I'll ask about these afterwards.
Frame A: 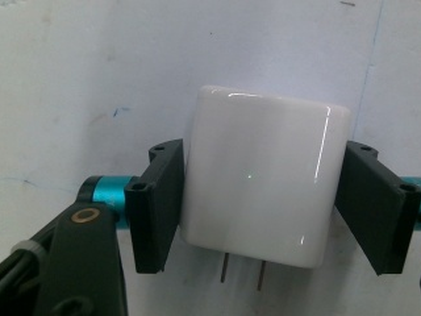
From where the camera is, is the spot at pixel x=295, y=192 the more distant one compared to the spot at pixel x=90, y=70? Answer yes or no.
no
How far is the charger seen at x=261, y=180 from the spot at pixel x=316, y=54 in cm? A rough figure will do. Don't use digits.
six centimetres
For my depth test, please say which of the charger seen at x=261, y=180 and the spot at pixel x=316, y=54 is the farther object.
the spot at pixel x=316, y=54
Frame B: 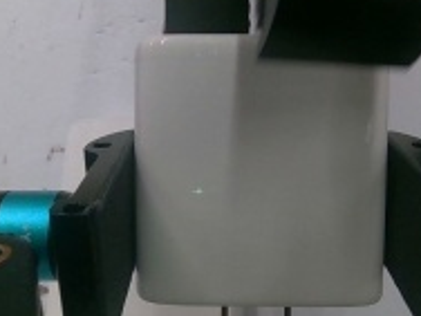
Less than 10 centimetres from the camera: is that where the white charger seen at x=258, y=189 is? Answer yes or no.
yes
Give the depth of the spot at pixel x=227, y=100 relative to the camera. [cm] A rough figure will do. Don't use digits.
eight centimetres
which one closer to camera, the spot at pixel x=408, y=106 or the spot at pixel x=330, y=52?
the spot at pixel x=330, y=52
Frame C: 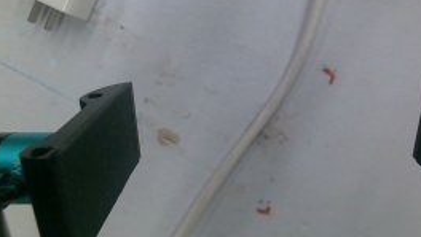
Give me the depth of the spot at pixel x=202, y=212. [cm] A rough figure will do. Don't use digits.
twenty-three centimetres
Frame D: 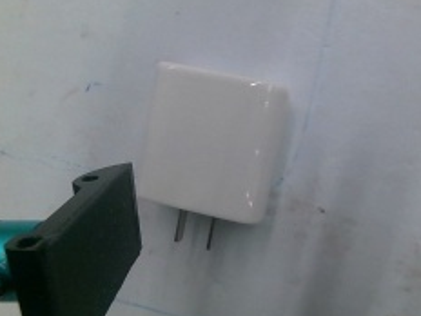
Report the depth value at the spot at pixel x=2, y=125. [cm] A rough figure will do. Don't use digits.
nineteen centimetres
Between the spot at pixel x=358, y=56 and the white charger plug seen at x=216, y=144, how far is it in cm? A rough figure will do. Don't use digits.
six centimetres
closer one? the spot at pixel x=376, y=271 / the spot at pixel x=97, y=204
the spot at pixel x=97, y=204
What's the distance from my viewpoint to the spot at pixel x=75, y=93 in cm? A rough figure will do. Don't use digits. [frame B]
twenty-nine centimetres
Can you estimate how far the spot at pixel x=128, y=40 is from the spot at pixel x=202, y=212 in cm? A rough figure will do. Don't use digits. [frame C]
twelve centimetres
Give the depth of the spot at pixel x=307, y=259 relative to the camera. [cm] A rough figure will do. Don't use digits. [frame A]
eight centimetres
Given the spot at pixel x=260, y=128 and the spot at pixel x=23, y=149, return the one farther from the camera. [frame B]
the spot at pixel x=23, y=149
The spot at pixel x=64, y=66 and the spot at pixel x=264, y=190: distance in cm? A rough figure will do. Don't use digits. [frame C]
sixteen centimetres
